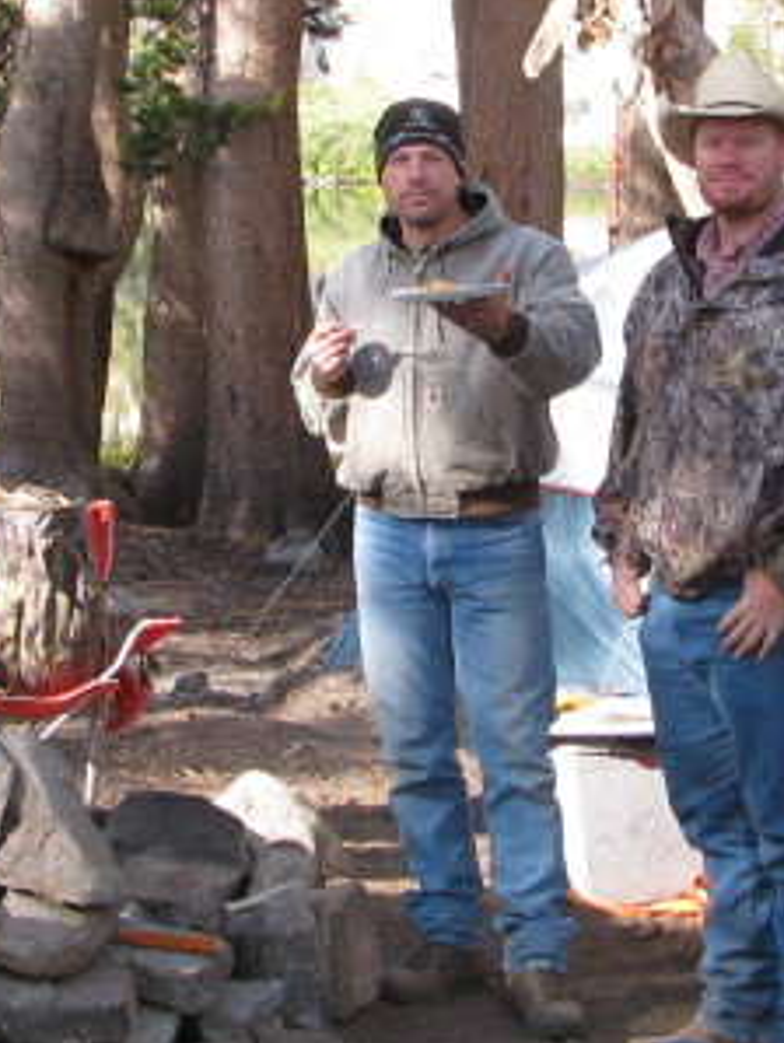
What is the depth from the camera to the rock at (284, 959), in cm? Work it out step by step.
Edges: (276, 887), (295, 1026)
Actual size parallel to the image plane ~ 28.2 cm
Size in the image = sqrt((295 - 276)**2 + (1026 - 887)**2) = 140 px
Focal length ~ 2300 px
Distance from the camera = focal length * actual size / size in the image = 2300 * 28.2 / 140 = 463.3 cm
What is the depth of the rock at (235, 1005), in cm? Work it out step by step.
Edges: (198, 1018), (281, 1011)
Actual size parallel to the image plane ~ 16.1 cm
Size in the image = sqrt((281 - 198)**2 + (1018 - 1011)**2) = 83 px
Distance from the camera = focal length * actual size / size in the image = 2300 * 16.1 / 83 = 446.1 cm
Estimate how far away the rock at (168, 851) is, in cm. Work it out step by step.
Edges: (110, 847), (250, 847)
Actual size parallel to the image plane ~ 29.4 cm
Size in the image = 250 - 110 = 140 px
Distance from the camera = focal length * actual size / size in the image = 2300 * 29.4 / 140 = 483.0 cm
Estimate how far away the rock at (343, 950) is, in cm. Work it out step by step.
Edges: (339, 879), (357, 1014)
Actual size parallel to the image plane ~ 28.4 cm
Size in the image = sqrt((357 - 339)**2 + (1014 - 879)**2) = 136 px
Distance from the camera = focal length * actual size / size in the image = 2300 * 28.4 / 136 = 480.3 cm
